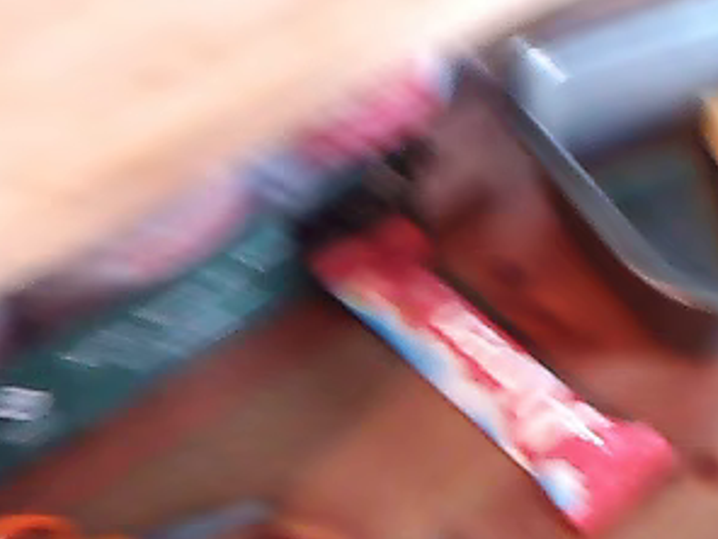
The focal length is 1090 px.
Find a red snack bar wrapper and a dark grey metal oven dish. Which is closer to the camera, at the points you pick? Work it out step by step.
Red snack bar wrapper: at (595, 464), depth ≈ 36.9 cm
Dark grey metal oven dish: at (607, 93), depth ≈ 44.9 cm
Comparison: 36.9 < 44.9
Closer: red snack bar wrapper
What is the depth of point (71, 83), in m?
0.305
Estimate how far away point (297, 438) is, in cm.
39.8
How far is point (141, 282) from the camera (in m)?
0.374
